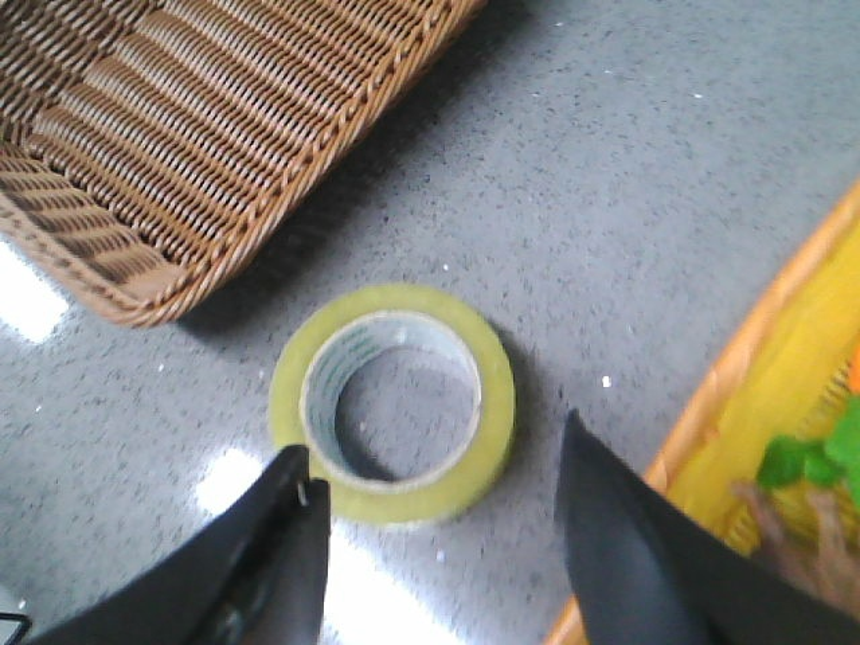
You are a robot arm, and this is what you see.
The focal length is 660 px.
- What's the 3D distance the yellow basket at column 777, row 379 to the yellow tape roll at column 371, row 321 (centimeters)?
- about 17 cm
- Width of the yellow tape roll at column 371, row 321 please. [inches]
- about 4 in
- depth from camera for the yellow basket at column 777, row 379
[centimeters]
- about 28 cm
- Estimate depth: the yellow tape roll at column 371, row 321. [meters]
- about 0.31 m
